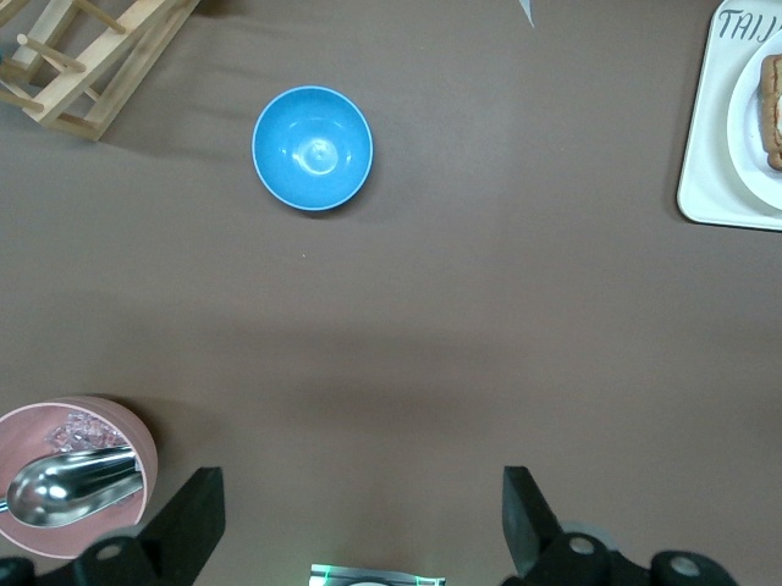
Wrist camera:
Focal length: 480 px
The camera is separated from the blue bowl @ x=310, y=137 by 558 mm.
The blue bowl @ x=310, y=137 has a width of 134 mm.
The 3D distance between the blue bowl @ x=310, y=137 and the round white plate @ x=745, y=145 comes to 532 mm.
